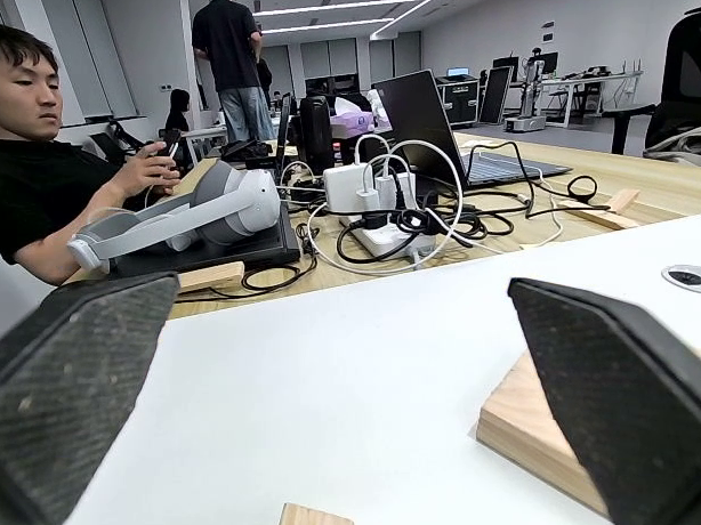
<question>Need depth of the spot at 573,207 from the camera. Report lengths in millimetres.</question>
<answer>564 mm</answer>
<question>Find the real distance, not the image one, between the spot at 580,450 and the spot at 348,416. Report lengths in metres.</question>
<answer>0.189 m</answer>
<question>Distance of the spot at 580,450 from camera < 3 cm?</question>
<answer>No</answer>
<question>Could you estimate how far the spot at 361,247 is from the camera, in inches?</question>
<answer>20.2 in</answer>
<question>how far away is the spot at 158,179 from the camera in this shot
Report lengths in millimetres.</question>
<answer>810 mm</answer>
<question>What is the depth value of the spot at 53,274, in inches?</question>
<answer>26.3 in</answer>
